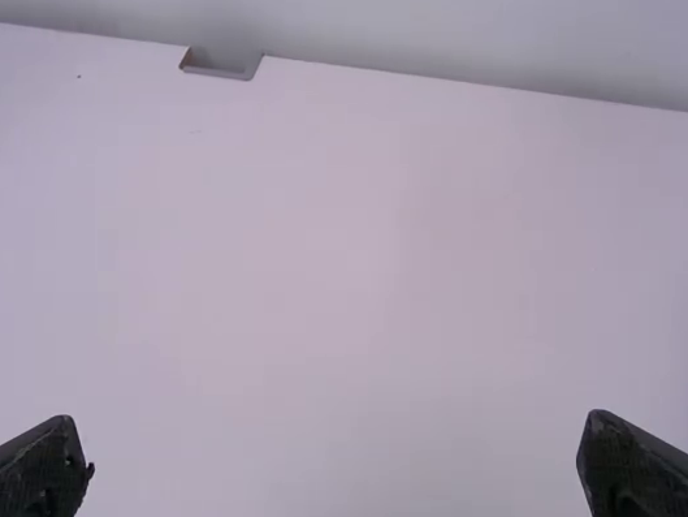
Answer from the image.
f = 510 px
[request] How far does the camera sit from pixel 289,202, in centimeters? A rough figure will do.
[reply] Roughly 34 centimeters.
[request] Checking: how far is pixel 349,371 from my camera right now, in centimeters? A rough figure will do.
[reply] Roughly 28 centimeters.
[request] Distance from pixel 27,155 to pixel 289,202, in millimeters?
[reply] Roughly 203 millimeters.
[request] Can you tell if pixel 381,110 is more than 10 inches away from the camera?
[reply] Yes.
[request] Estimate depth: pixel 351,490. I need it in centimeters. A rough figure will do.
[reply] Roughly 25 centimeters.
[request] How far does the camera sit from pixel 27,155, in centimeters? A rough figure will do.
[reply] Roughly 37 centimeters.
